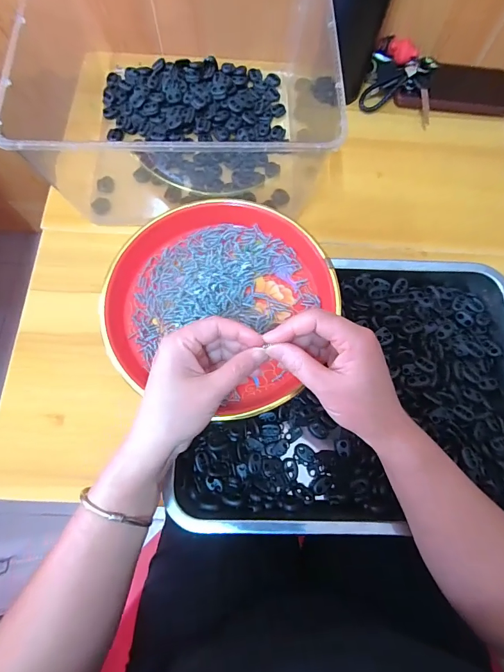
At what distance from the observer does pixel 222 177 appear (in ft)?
1.582

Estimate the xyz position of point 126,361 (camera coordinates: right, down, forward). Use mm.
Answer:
(-115, 23, 340)

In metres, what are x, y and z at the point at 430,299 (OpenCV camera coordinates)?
(0.192, -0.040, 0.400)

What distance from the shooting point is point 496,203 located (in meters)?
0.492

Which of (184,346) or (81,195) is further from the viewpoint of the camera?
(81,195)

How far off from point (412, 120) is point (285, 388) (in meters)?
0.457

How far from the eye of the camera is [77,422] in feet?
1.292

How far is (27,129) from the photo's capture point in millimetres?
659

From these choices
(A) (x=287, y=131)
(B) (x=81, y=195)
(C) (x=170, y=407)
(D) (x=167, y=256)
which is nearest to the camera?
(C) (x=170, y=407)

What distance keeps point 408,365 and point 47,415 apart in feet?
1.207

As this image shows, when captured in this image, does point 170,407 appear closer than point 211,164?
Yes

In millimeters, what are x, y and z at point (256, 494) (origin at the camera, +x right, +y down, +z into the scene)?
(5, 148, 349)

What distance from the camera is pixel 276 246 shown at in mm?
399

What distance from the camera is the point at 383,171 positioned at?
20.16 inches

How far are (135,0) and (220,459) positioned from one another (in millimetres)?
629

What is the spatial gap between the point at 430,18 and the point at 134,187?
490mm

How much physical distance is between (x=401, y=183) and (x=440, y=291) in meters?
0.184

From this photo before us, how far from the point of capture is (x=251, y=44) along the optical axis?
54.4cm

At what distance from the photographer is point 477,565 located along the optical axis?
0.919 ft

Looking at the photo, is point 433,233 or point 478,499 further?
point 433,233

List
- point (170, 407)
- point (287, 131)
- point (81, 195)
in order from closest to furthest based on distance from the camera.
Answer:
point (170, 407) → point (81, 195) → point (287, 131)

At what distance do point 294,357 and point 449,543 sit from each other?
7.36 inches

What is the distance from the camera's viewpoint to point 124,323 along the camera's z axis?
1.215 feet
